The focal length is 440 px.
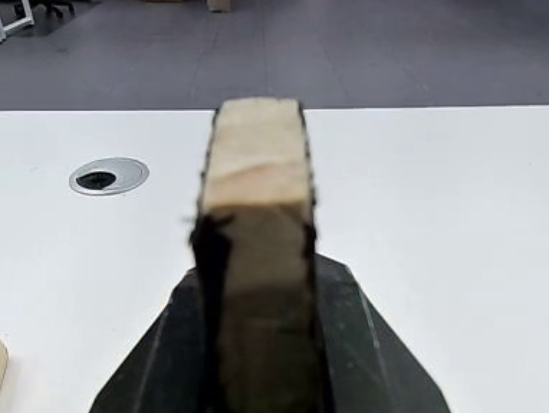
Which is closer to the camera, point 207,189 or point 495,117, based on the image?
point 207,189

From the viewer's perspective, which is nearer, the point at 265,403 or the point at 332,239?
the point at 265,403

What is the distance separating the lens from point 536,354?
197 millimetres

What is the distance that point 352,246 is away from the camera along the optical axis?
26.2 cm

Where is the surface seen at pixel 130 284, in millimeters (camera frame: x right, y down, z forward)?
(-78, 42, 234)

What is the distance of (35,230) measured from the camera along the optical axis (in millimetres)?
277

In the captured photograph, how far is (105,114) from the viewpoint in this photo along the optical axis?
430 millimetres

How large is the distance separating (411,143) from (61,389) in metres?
0.316

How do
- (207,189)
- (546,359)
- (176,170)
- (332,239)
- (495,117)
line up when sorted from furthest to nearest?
(495,117) > (176,170) > (332,239) > (546,359) > (207,189)

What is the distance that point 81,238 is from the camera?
0.271 metres

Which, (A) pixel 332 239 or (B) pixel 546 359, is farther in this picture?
(A) pixel 332 239

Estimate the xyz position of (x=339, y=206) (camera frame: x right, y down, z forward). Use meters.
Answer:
(0.045, 0.000, 0.298)

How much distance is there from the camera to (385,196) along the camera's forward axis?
30.9 cm

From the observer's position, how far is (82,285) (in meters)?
0.233

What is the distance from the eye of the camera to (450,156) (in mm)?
360

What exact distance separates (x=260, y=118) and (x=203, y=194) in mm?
21

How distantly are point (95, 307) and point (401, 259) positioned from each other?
17.0cm

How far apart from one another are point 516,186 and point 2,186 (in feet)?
1.228

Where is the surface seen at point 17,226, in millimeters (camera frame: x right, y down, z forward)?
(-164, 13, 280)

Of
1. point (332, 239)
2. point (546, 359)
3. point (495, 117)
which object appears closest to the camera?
point (546, 359)

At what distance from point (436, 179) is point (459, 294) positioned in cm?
12.3

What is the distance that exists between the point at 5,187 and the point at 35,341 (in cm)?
16.6

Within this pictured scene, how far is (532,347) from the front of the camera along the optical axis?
200mm
